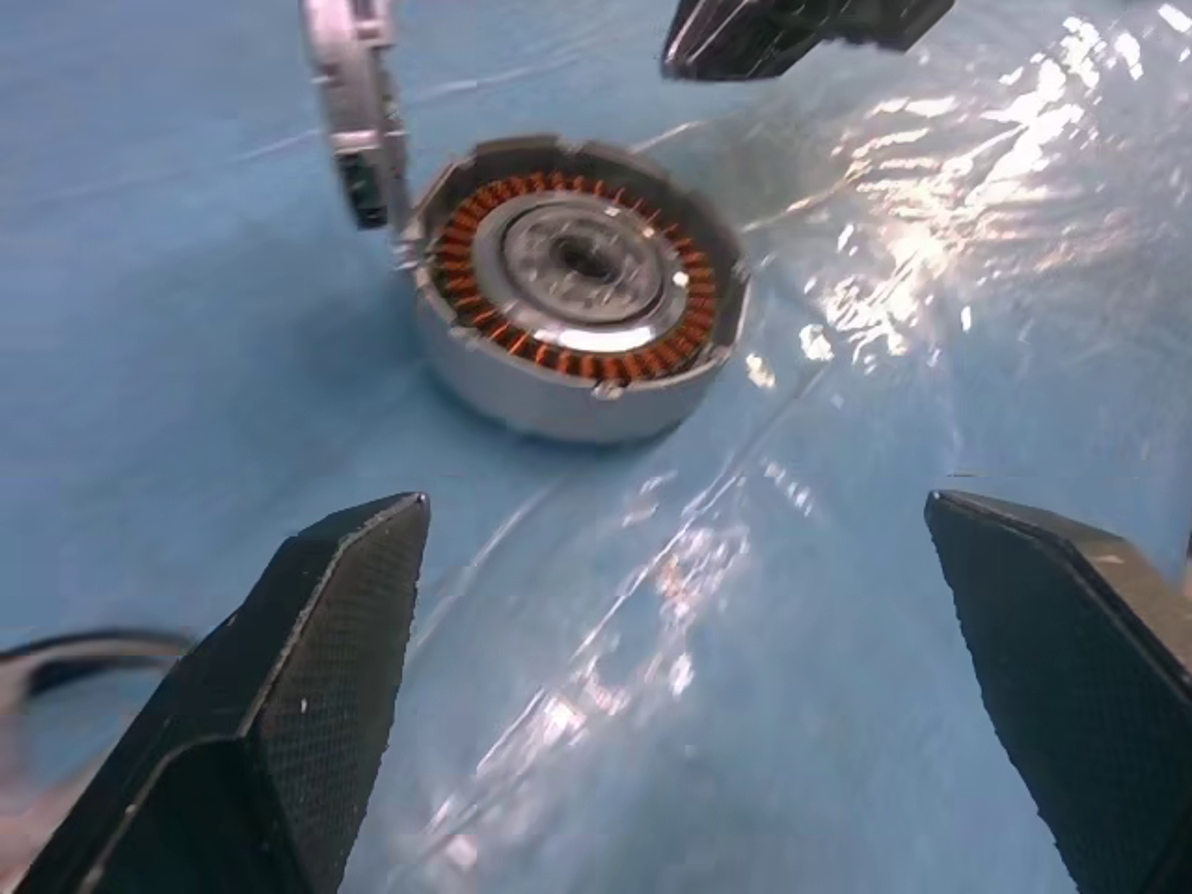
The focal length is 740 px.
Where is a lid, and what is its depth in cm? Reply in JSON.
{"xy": [349, 32], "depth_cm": 11.3}
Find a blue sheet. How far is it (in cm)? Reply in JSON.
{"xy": [690, 678], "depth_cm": 17.0}
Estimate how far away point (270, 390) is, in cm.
18.4
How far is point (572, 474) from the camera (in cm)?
19.3
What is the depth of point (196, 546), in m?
0.160
